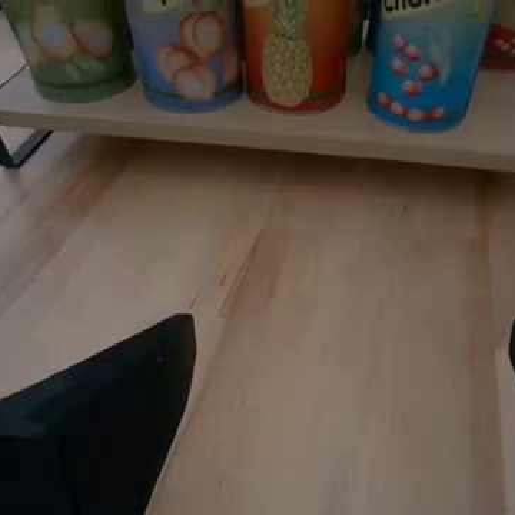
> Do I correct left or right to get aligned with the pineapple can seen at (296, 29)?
Left
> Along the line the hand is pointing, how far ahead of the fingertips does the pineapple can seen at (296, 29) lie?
Roughly 20.0 cm
